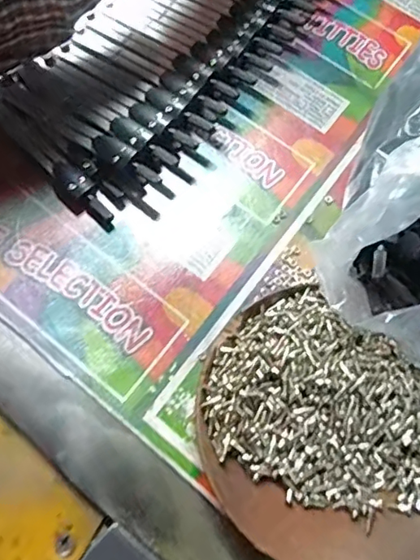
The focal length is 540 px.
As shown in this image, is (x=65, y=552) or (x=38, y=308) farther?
(x=38, y=308)

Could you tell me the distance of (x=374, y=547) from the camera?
0.744 feet

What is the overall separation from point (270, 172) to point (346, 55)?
3.92 inches

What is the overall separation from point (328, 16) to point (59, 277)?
234 millimetres

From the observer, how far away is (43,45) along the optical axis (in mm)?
239

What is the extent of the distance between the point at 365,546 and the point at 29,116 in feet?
0.837

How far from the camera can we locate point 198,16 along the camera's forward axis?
30.2 centimetres

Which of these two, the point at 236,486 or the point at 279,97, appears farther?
the point at 279,97

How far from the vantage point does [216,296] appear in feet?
0.883

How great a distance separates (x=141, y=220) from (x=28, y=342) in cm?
8.2

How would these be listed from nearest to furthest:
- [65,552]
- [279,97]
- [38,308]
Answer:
[65,552] → [38,308] → [279,97]

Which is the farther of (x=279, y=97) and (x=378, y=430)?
(x=279, y=97)

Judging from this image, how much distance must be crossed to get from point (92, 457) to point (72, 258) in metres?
0.093

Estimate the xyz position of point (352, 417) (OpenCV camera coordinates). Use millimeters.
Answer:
(59, 55, 235)

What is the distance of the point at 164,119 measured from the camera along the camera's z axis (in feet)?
0.891

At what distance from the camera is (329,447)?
0.771 feet

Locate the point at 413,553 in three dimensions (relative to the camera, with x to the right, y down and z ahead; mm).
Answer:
(79, 104, 225)

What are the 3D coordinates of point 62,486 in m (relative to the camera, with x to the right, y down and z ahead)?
(-0.062, 0.084, 0.233)

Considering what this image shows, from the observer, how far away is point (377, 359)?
0.774 feet

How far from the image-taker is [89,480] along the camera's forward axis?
0.231 meters

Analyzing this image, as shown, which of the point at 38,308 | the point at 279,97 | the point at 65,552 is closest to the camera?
the point at 65,552

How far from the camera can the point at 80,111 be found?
0.909 ft

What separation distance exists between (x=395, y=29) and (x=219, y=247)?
19.1 centimetres
